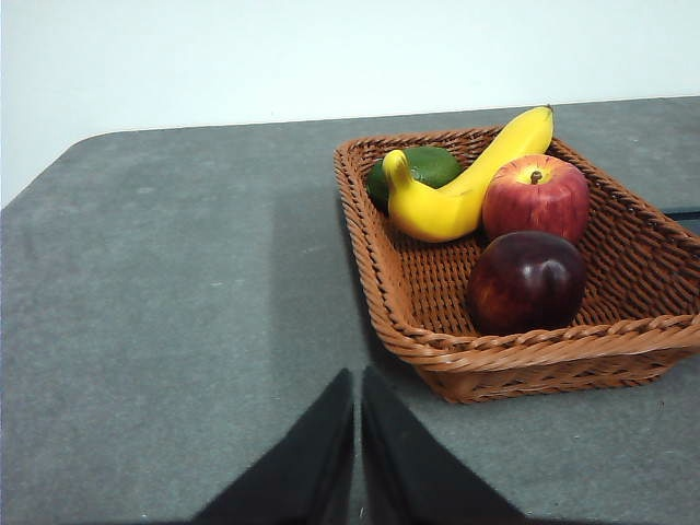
1. Would you say the point at (x=673, y=290) is behind the point at (x=9, y=30), depth-wise, from the camera's view?
No
2. Range to the point at (x=408, y=34)?
Along the camera's viewing axis, the point at (x=408, y=34) is 64.9 cm out.
3. In this image, which is closer: the point at (x=619, y=216) or the point at (x=630, y=368)?
Checking the point at (x=619, y=216) against the point at (x=630, y=368), the one with less depth is the point at (x=630, y=368).
4. Estimate the distance between the camera and the point at (x=663, y=171).
Along the camera's viewing axis, the point at (x=663, y=171) is 51.9 cm out.
5. How far back from the lens is the point at (x=135, y=311)?
The point at (x=135, y=311) is at a depth of 34.5 cm.
